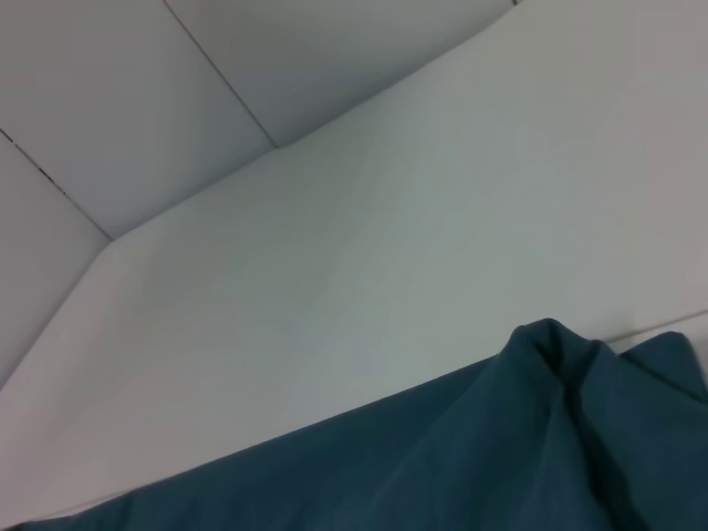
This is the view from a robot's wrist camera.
The estimated depth of the pale panelled wall near (145, 100) from the camera is 1009 mm.
The picture puts point (453, 55) at a depth of 849 mm.
Of point (257, 175) and point (670, 77), the one nearer the lens is point (670, 77).
